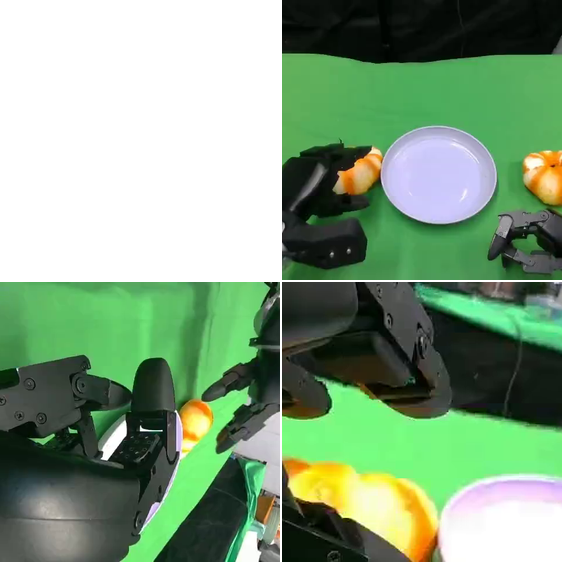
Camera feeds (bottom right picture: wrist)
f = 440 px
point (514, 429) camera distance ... 49 cm.
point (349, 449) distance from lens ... 33 cm.
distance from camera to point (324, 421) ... 38 cm.
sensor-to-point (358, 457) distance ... 32 cm.
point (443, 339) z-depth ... 83 cm.
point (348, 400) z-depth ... 47 cm.
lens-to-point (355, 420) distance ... 40 cm.
